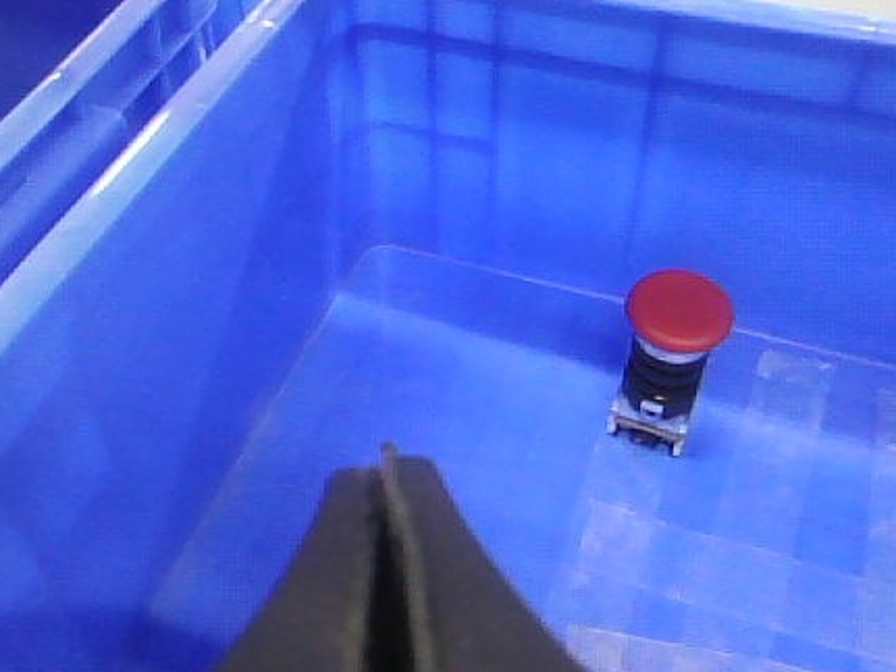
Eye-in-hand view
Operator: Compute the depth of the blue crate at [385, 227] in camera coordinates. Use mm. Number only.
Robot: 513
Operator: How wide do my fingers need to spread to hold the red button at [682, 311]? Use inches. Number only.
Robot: 1.5
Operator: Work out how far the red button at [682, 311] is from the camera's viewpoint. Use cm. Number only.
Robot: 38.3
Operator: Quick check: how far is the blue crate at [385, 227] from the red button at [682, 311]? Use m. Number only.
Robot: 0.173
